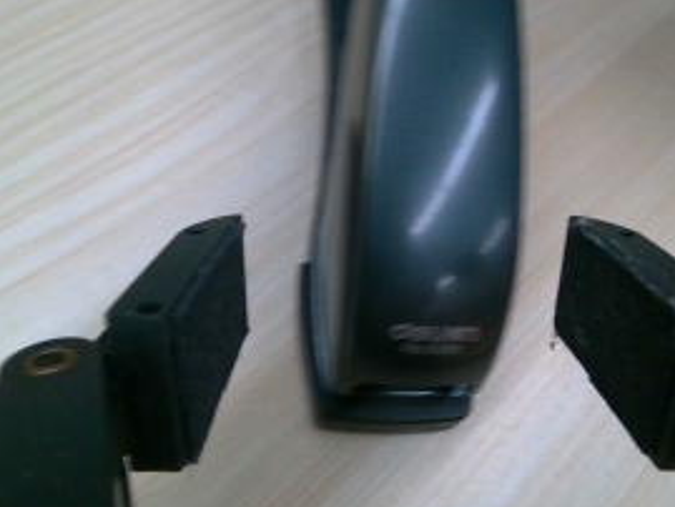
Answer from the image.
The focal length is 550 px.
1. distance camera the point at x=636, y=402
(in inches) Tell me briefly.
Somewhere near 2.9 inches.
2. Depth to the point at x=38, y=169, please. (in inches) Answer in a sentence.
That's 7.0 inches.
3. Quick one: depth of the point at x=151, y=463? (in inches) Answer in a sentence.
That's 3.1 inches.
